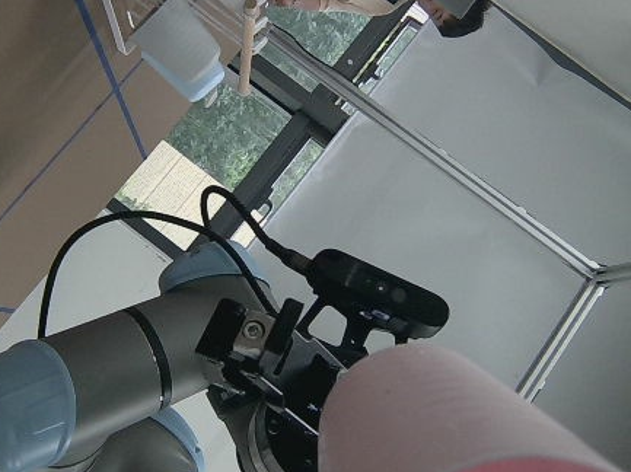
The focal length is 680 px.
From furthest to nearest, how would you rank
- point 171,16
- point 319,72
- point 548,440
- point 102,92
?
point 319,72 → point 102,92 → point 171,16 → point 548,440

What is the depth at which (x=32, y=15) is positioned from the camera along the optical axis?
2.210 feet

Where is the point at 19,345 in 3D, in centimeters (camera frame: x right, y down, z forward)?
(-19.5, 7.2, 44.0)

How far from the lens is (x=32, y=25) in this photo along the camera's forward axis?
0.688 m

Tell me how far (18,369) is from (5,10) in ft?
1.252

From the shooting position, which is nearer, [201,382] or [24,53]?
[201,382]

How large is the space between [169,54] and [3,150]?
0.264 meters

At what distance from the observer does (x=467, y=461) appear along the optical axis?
13.7 cm

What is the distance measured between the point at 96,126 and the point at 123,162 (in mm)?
243

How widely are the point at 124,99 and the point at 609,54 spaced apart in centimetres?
243.5

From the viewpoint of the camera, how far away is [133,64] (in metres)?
0.995

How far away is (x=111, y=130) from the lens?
1.099 m

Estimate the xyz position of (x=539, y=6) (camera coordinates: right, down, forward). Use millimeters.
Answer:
(945, -969, 2876)

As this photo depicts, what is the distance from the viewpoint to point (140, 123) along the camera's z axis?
3.941 ft

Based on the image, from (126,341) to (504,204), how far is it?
1130mm

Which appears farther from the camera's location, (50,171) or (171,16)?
(50,171)

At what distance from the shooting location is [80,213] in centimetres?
124.2

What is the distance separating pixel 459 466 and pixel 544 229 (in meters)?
1.401

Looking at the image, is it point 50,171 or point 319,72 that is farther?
point 319,72

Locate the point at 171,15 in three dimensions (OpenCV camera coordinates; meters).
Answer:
(-0.152, -0.233, 0.700)

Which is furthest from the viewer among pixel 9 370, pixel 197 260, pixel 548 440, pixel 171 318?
pixel 197 260

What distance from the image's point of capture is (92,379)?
440 millimetres

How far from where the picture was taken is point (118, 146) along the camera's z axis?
1.183 metres
